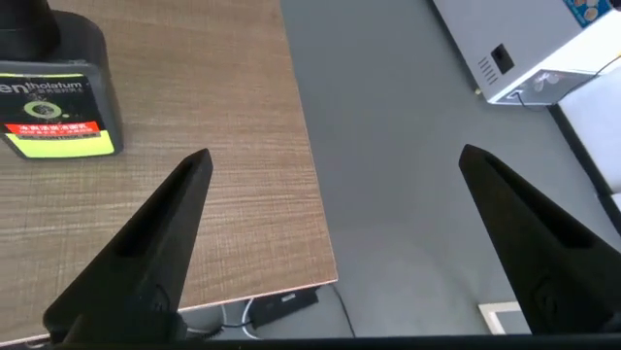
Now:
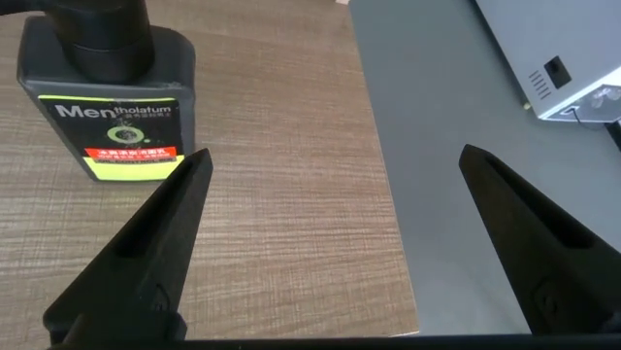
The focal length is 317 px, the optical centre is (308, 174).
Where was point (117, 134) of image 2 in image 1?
[35, 109]
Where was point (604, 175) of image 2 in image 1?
[546, 153]
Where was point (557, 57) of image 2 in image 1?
[501, 45]
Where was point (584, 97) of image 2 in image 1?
[527, 82]
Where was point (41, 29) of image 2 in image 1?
out of view
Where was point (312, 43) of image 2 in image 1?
[241, 30]
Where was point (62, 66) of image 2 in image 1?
out of view
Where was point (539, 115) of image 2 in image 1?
[489, 99]
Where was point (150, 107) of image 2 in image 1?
[61, 83]
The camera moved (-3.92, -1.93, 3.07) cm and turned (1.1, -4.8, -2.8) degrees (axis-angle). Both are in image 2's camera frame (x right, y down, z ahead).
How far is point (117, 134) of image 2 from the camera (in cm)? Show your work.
In image 1: (35, 109)
Lens distortion: small
Corrected for the turn = (35, 109) rotated by (-1.1, 4.8, 2.8) degrees = (82, 108)
Parallax in x = 82 - 117 = -35 px
Pixels from centre = 82 - 308 = -226 px
Depth = (focal length * move right - pixels from centre * move ahead) / parallax = (317 * (-3.92) - (-226) * 3.07) / (-35) = (-1242.64 - (-693.82)) / (-35) = -548.82 / (-35) = 15.7 cm
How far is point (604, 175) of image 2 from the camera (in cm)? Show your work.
In image 1: (546, 153)
Lens distortion: small
Corrected for the turn = (546, 153) rotated by (-1.1, 4.8, 2.8) degrees = (591, 171)
Parallax in x = 591 - 604 = -13 px
Pixels from centre = 591 - 308 = 283 px
Depth = (focal length * move right - pixels from centre * move ahead) / parallax = (317 * (-3.92) - 283 * 3.07) / (-13) = (-1242.64 - 868.81) / (-13) = -2111.45 / (-13) = 162.4 cm
